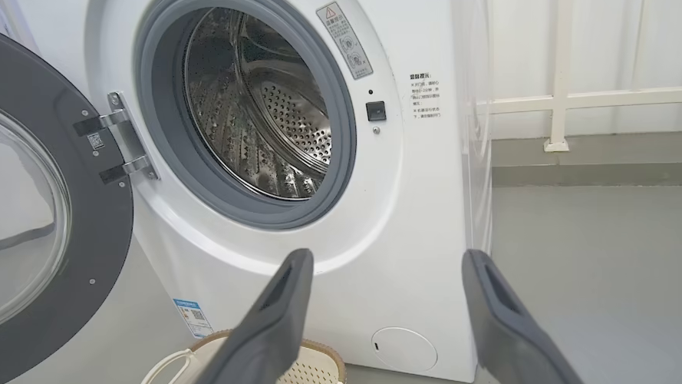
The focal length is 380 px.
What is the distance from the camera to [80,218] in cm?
52.1

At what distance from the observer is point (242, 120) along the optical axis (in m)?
0.766

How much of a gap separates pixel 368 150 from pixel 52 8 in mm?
440

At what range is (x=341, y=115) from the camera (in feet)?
1.402

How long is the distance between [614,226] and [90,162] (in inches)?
40.21

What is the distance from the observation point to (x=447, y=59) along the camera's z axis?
342 mm

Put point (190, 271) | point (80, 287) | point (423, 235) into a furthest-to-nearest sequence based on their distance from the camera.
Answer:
point (190, 271)
point (80, 287)
point (423, 235)

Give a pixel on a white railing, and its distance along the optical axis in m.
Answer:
(621, 96), 0.928 m

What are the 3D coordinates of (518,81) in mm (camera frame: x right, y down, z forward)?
(504, -312, 1031)

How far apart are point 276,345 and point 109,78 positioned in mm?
589

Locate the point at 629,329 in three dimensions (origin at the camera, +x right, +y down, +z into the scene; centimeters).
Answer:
(47.8, 22.8, 57.3)

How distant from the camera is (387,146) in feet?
1.392

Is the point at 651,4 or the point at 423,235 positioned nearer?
the point at 423,235

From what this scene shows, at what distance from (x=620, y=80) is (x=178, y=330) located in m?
1.248

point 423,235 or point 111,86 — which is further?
point 111,86

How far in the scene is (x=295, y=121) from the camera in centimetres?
79.8

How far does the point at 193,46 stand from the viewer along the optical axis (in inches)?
21.68

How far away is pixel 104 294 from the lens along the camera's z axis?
1.844 feet
